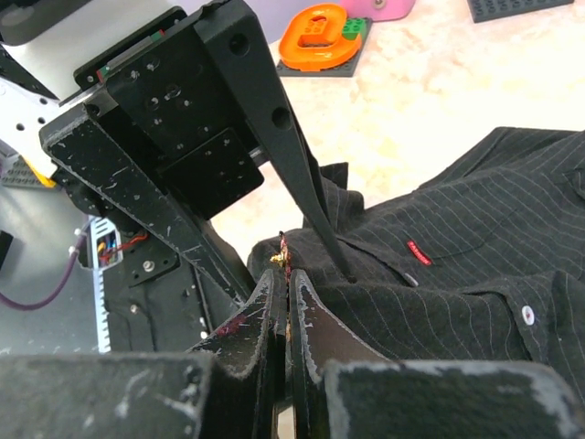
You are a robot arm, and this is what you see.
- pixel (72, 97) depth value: 6 inches.
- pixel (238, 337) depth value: 3 inches.
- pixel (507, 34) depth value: 21 inches.
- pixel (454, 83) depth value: 20 inches.
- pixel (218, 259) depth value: 7 inches.
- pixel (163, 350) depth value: 17 inches.
